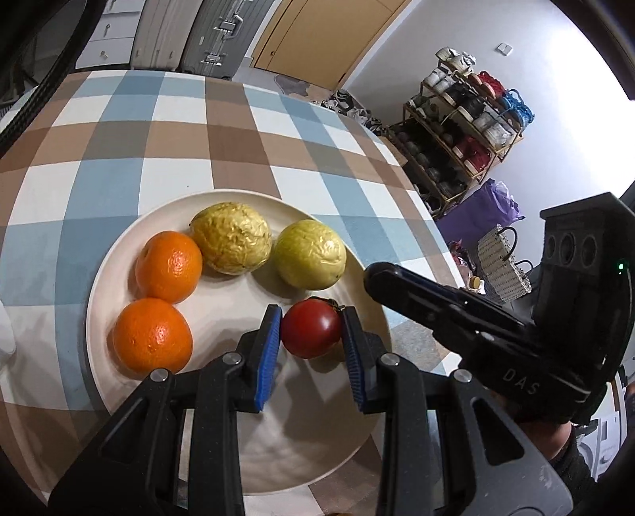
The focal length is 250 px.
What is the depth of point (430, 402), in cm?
6.3
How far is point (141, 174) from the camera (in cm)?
18.5
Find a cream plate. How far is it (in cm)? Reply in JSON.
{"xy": [118, 262], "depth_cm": 12.1}
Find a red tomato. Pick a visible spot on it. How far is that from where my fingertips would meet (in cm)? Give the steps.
Where the fingertips would meet: at (311, 313), depth ≈ 13.1 cm
Red tomato: at (312, 332), depth ≈ 12.0 cm
Ahead = object depth - fingertip depth = 12.0 - 13.1 = -1.1 cm
Right of the fingertips ≈ 0.1 cm
Down from the fingertips ≈ 0.8 cm
Distance = √(ahead² + right² + down²) = √((-1.1)² + 0.1² + 0.8²) = 1.4 cm
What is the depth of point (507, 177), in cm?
133.4
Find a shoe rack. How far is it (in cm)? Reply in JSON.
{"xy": [468, 128], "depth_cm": 127.9}
